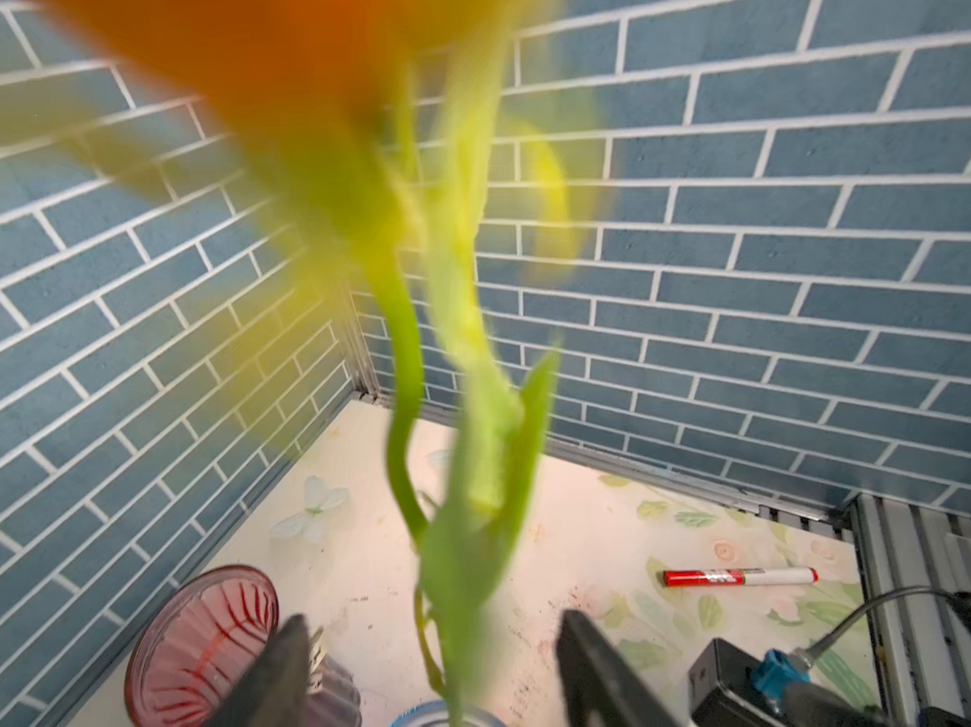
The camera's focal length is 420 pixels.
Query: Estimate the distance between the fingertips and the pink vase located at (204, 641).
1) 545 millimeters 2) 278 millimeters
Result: 2)
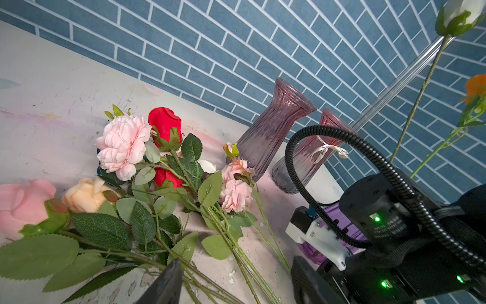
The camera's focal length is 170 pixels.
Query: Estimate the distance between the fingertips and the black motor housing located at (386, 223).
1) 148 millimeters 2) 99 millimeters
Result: 1)
